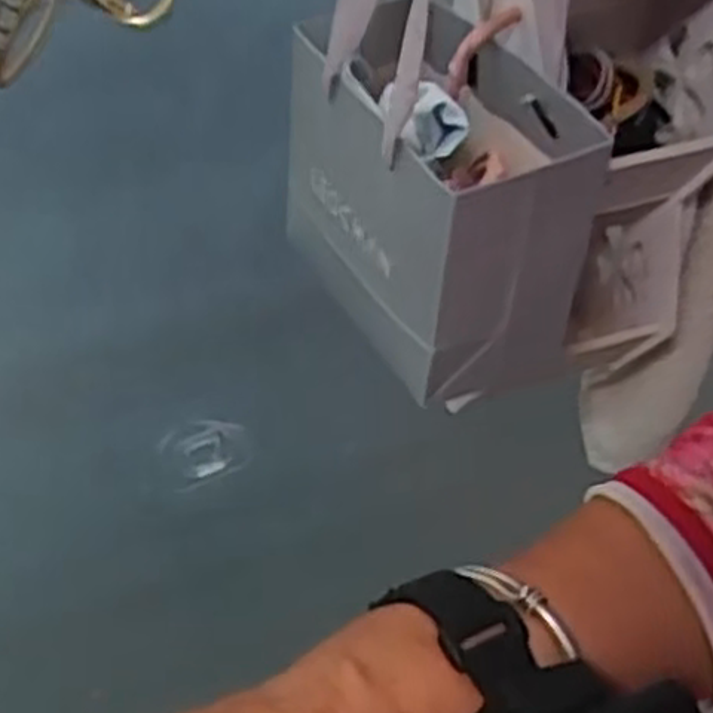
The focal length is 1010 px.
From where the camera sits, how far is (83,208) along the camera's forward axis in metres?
0.522

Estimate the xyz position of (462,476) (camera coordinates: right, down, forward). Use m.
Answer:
(0.072, 0.088, 0.744)

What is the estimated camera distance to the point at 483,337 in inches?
18.05

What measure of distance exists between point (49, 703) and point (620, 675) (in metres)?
0.595

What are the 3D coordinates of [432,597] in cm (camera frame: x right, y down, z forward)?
(2.4, 7.9, 32.8)

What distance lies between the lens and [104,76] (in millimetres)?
481

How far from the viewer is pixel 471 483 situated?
747mm

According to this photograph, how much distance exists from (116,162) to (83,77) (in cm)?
5.0

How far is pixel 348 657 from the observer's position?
0.958 ft

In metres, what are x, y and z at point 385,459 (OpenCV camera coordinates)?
(0.017, 0.074, 0.717)

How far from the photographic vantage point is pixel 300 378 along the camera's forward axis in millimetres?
653

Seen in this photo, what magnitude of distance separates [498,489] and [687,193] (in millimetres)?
255

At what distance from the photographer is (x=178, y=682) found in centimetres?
81.8

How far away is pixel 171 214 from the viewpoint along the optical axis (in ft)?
1.798

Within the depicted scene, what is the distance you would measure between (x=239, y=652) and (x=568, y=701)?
56.7 centimetres

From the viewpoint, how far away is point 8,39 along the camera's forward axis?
34.6 cm
